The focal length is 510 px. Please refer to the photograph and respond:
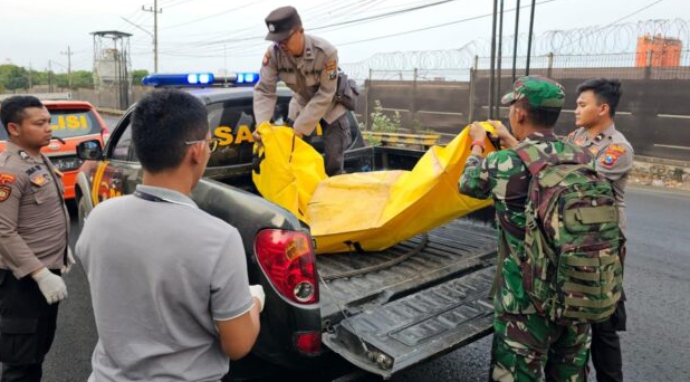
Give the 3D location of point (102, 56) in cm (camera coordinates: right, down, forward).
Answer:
(-2261, -1253, 4716)

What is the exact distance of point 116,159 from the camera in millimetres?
3938

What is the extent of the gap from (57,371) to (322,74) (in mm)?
2585

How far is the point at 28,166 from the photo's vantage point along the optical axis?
256 cm

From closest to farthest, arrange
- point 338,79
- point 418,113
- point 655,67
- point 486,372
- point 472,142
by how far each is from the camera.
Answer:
1. point 472,142
2. point 486,372
3. point 338,79
4. point 655,67
5. point 418,113

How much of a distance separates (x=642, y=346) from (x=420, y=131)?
12797mm

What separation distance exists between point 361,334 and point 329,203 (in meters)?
1.18

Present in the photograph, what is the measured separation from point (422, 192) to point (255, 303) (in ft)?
5.02

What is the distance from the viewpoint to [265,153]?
3029 mm

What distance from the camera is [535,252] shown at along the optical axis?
1.97 meters

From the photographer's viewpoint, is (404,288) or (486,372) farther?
(486,372)

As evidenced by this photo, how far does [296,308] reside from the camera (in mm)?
2041

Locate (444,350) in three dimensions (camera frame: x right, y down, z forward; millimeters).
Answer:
(409, 652, 2071)

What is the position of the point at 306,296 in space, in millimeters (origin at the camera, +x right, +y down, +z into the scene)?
(-157, 431, 2066)

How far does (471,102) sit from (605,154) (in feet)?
40.9

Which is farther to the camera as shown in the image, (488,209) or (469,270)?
(488,209)

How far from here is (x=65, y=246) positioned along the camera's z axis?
9.13 feet

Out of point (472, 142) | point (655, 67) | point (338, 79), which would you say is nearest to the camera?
point (472, 142)

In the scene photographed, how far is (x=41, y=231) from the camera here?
8.57ft

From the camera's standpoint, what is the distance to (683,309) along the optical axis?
3.99m

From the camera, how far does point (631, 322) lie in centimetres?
380

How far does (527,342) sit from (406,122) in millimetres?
15460

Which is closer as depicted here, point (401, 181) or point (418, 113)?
point (401, 181)
